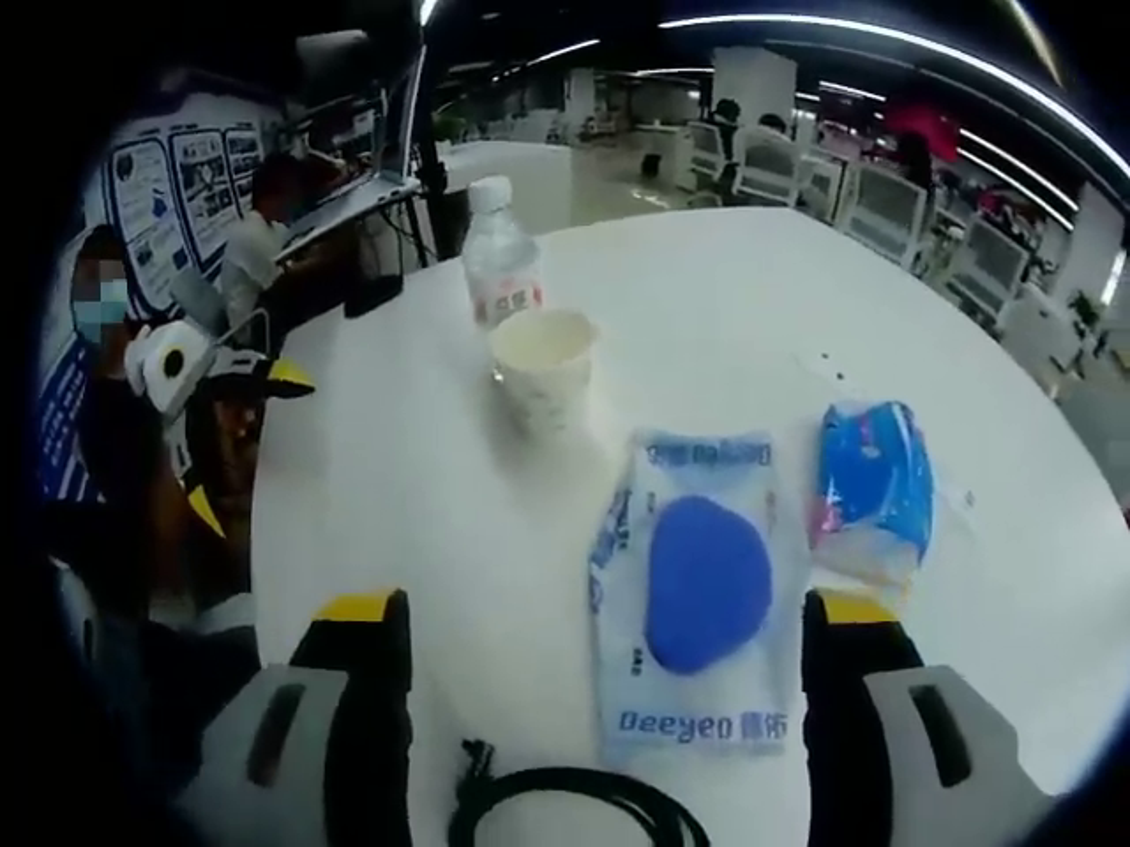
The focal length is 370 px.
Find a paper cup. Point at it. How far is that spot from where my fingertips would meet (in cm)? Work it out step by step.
Where the fingertips would meet: pixel (635, 582), depth ≈ 12.8 cm
Paper cup: pixel (542, 344), depth ≈ 24.0 cm
Forward = object depth - fingertip depth = 24.0 - 12.8 = 11.2 cm
Right of the fingertips ≈ -5.2 cm
Down from the fingertips ≈ -11.1 cm
Distance = √(forward² + right² + down²) = √(11.2² + (-5.2)² + (-11.1)²) = 16.6 cm
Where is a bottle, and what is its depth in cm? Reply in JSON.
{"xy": [500, 251], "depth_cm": 23.5}
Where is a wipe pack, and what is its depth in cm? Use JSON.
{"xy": [700, 556], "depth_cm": 20.9}
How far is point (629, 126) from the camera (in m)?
3.844
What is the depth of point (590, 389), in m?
0.323
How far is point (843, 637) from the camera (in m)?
0.066
